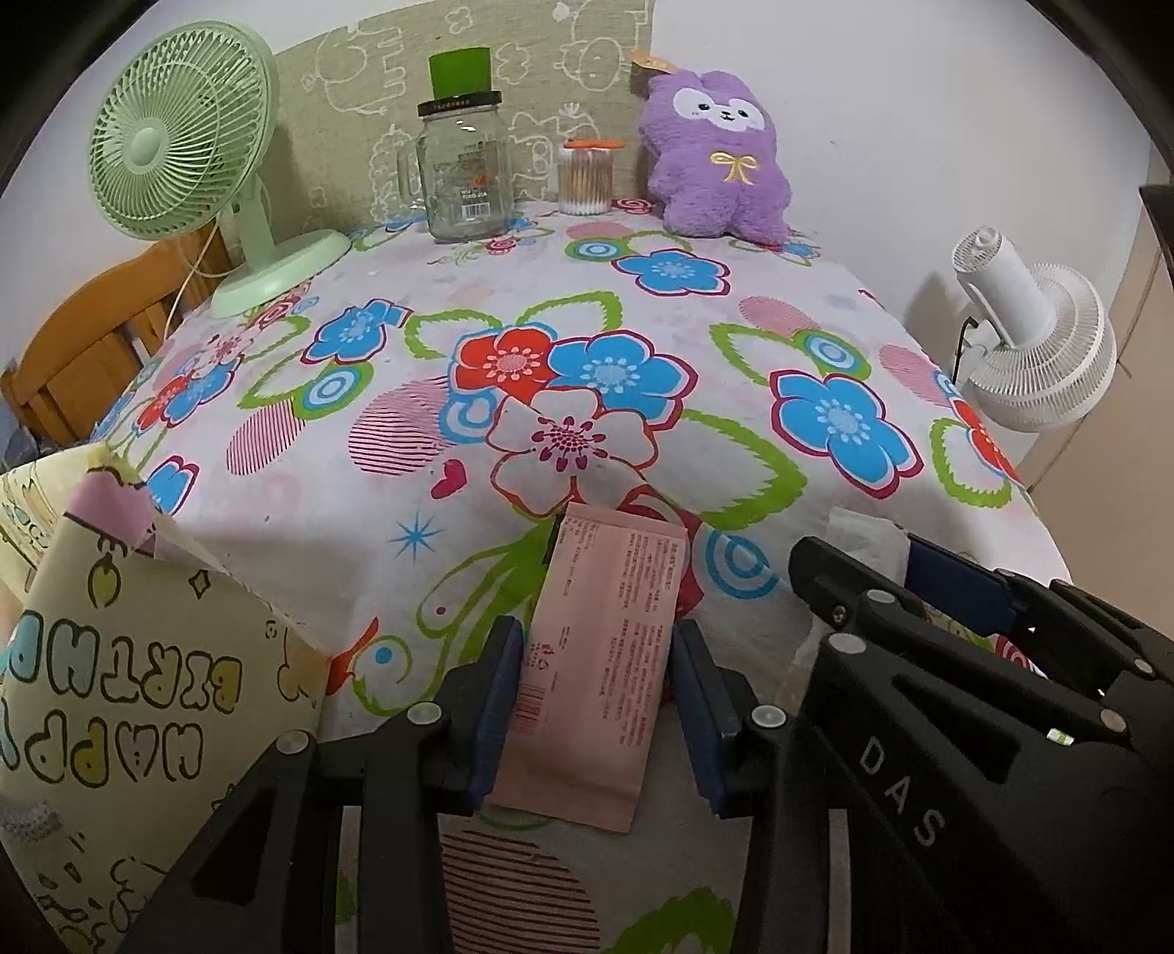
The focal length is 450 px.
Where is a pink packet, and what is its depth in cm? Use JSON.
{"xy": [596, 647], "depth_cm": 11.7}
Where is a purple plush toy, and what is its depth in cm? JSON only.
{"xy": [719, 180], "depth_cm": 30.1}
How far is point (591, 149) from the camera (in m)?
0.32
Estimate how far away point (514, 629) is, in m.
0.11
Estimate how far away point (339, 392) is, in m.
0.21
